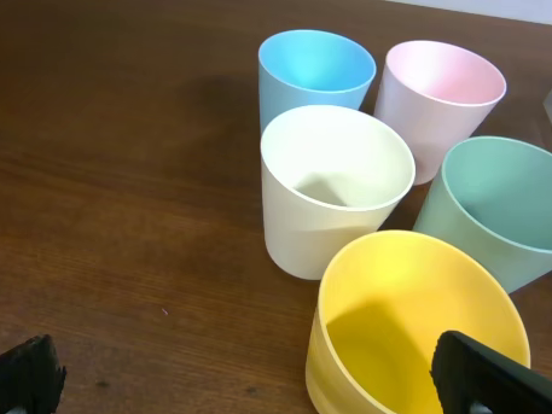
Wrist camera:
Comparing the pink cup @ (460, 92) and the yellow cup @ (407, 289), the object at the greater distance from the gripper's fingertips is the pink cup.
Considering the teal cup @ (513, 208) and the blue cup @ (315, 65), the object farther from the gripper's fingertips is the blue cup.
